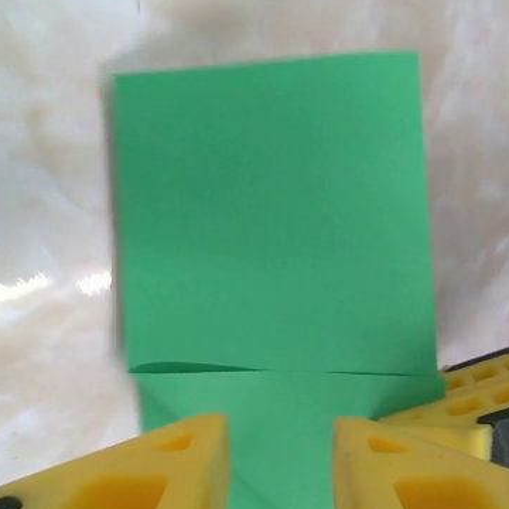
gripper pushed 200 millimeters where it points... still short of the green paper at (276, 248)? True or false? false
